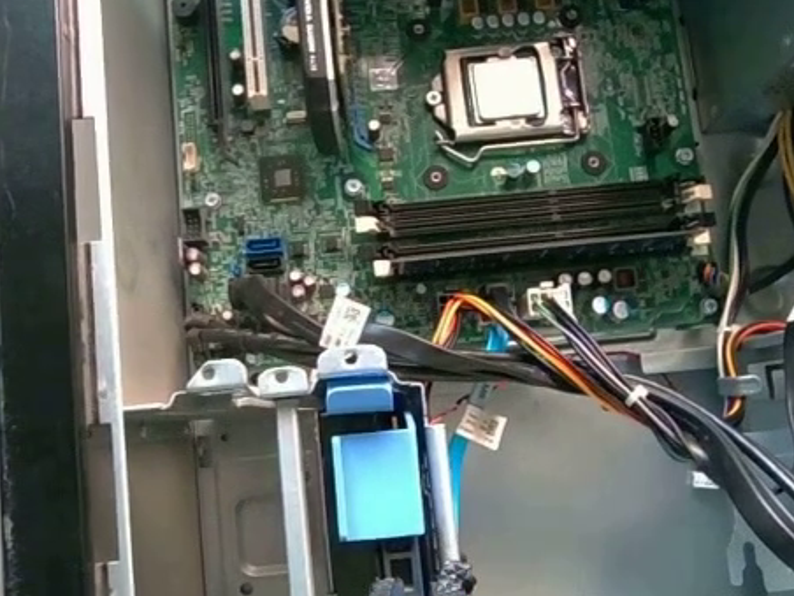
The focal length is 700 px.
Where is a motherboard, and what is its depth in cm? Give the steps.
Pixel: (433, 101)
Edge pixels: (178, 123), (691, 123)
Apparent size = 691 - 178 = 513 px
Actual size ≈ 24.5 cm
Distance from the camera = focal length * actual size / apparent size = 700 * 24.5 / 513 = 33.4 cm
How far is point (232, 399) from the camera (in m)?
0.188
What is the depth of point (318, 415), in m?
0.178
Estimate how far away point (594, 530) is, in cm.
32.6
